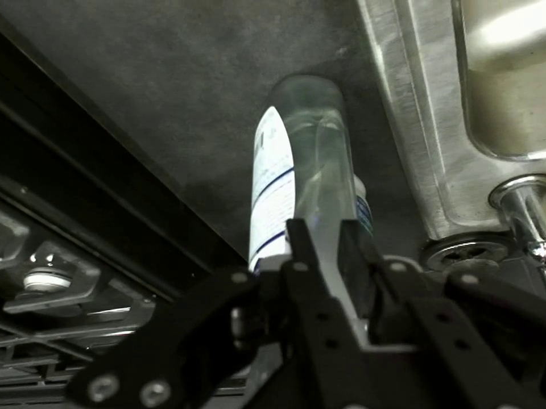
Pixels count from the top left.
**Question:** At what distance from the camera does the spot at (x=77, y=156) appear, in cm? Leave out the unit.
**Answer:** 25.7

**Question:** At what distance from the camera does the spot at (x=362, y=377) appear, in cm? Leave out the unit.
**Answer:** 7.6

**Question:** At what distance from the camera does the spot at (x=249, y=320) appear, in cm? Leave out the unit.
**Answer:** 11.6

